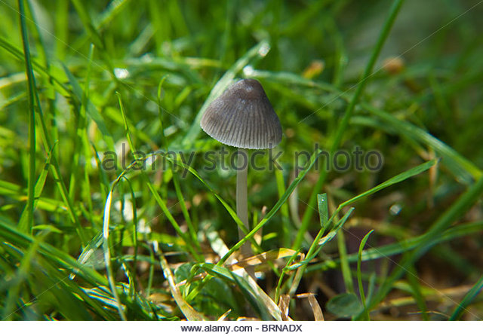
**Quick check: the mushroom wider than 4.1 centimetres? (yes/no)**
no

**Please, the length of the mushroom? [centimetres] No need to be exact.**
Around 5 centimetres, longest side.

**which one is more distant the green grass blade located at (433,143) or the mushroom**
The green grass blade sits farther back.

